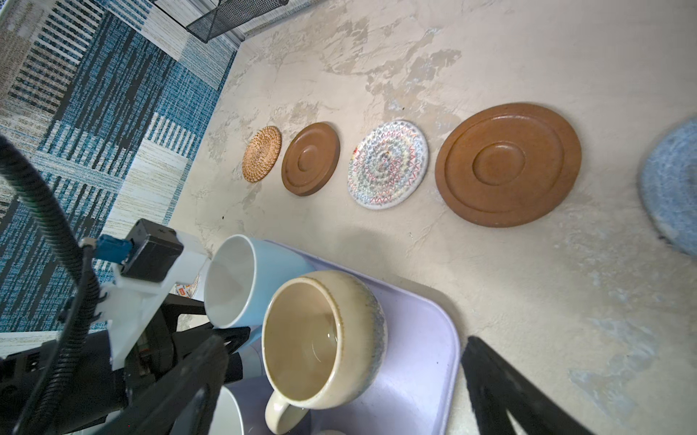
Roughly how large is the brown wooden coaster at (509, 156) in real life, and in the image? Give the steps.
Real size ≈ 10.9 cm
Opposite edges: (484, 110), (533, 220)
Size in pixels = √((533 − 484)² + (220 − 110)²) = 120 px
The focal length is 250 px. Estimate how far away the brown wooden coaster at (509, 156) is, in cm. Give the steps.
Depth = focal length × real size ÷ size in pixels = 250 × 10.9 ÷ 120 = 22.7 cm
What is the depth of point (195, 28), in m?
0.566
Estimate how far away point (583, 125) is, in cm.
20.3
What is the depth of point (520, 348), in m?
0.188
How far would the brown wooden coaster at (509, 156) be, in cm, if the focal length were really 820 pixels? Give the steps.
Depth = focal length × real size ÷ size in pixels = 820 × 10.9 ÷ 120 = 74.5 cm
